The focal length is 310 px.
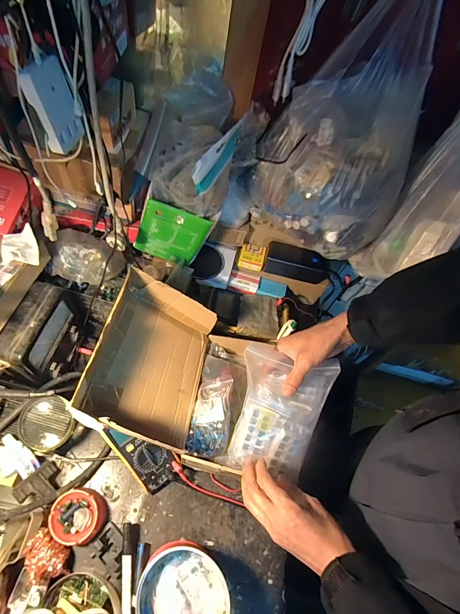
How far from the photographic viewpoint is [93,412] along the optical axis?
41.5cm

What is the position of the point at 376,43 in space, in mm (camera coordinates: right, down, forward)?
(182, -343, 497)

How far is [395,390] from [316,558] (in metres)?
0.896

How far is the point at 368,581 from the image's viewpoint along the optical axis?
330 mm

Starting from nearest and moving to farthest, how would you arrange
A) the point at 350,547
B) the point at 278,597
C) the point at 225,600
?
the point at 350,547 → the point at 225,600 → the point at 278,597

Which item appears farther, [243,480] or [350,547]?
[243,480]

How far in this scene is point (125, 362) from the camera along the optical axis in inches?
19.29

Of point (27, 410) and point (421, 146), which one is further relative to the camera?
point (421, 146)

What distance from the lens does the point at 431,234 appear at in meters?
0.556

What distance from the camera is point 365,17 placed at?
48.2 cm

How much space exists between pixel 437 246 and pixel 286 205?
0.240m

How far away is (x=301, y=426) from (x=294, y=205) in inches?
14.11

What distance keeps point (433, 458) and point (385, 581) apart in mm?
149

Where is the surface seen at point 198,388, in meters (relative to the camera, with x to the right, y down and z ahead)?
(-0.066, 0.158, 0.554)

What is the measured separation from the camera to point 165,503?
1.644ft

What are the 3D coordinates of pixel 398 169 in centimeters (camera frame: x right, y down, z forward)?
(22.9, -18.8, 51.8)

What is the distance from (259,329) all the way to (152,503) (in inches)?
16.19

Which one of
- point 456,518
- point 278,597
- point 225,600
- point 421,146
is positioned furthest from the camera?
point 421,146

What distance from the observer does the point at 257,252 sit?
749 millimetres

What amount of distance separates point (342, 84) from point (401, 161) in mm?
135

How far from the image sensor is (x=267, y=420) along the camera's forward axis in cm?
48.5

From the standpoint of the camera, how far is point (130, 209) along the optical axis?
2.165 ft

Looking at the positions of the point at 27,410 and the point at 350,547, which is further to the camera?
the point at 27,410
